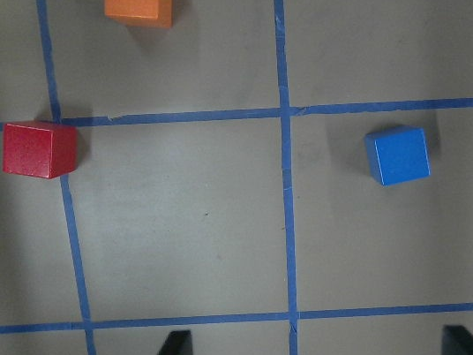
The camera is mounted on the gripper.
Query: Which edge should a side-to-side scan start from, left or right, if the blue block located at column 397, row 151 is meant to come after the red block located at column 40, row 149?
[A] right [B] left
Result: B
Query: To crop the red block located at column 40, row 149 out of this picture while leaving the blue block located at column 397, row 151 in, which edge, right or left, should the crop come from?
[A] left [B] right
Result: A
